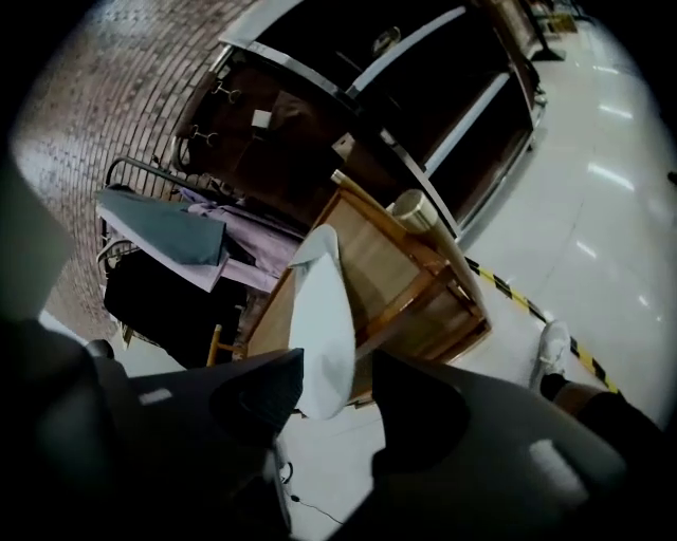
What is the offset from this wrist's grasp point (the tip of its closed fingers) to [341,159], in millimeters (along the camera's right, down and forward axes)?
(10, -312, 225)

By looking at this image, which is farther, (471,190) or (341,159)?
(471,190)

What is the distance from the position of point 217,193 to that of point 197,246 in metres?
0.266

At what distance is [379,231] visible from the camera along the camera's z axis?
177 mm

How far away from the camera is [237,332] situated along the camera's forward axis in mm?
638

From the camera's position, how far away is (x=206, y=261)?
0.328 m

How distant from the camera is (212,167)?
28.6 cm

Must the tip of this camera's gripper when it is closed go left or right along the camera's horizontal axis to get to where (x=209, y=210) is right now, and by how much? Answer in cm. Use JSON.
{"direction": "left", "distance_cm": 38.1}

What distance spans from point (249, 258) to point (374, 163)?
495 millimetres

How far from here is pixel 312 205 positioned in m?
0.406

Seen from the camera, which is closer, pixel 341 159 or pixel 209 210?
pixel 341 159

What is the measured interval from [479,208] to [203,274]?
101.9 centimetres

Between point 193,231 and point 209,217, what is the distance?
0.106 metres

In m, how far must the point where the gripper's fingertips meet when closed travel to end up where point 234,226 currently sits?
0.460

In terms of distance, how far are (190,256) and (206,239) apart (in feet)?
0.191

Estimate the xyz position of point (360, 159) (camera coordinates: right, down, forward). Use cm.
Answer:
(4.8, -26.2, 33.4)

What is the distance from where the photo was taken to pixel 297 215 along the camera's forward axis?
42.8cm

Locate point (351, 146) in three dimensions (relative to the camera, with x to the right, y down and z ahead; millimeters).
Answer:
(27, -279, 310)

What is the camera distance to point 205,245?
0.313 meters

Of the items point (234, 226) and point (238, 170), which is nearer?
point (238, 170)

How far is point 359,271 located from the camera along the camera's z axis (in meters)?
0.181

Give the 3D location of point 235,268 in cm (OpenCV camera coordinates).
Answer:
(-37.1, -0.2, 50.9)

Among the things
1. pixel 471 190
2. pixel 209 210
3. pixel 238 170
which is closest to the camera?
pixel 238 170

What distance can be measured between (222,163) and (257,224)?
0.202 metres

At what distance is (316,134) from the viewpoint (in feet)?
0.893

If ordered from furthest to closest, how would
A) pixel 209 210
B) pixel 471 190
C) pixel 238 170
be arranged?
pixel 471 190, pixel 209 210, pixel 238 170
